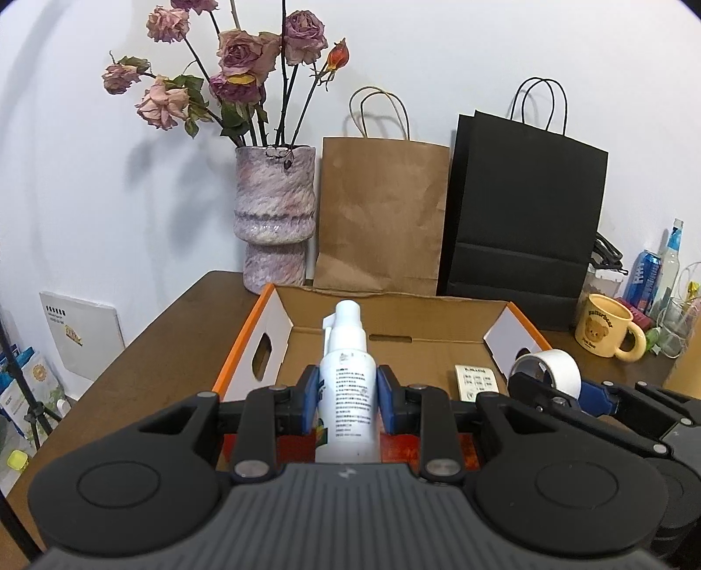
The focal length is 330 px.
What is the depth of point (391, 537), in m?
0.041
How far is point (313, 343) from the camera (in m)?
0.416
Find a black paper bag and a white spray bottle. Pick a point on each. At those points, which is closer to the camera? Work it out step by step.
Black paper bag: pixel (524, 189), depth: about 41.8 cm
White spray bottle: pixel (346, 432), depth: about 11.8 cm
Comparison: 11.8 < 41.8
Answer: white spray bottle
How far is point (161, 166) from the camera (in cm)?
55.5
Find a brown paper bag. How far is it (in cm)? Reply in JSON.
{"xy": [383, 189], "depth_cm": 48.7}
